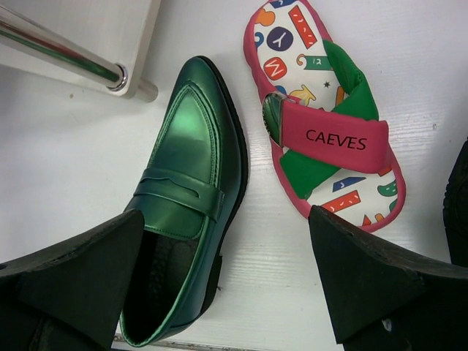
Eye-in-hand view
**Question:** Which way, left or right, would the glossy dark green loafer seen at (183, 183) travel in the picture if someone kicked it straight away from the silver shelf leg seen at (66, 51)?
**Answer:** Right.

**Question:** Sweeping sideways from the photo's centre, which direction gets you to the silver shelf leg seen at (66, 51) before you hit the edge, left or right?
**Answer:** Left.

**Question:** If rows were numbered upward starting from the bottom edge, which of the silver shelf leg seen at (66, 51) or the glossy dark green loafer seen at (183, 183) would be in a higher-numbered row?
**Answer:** The silver shelf leg.

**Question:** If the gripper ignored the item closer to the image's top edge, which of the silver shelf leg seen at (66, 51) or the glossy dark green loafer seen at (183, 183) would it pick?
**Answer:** The glossy dark green loafer.

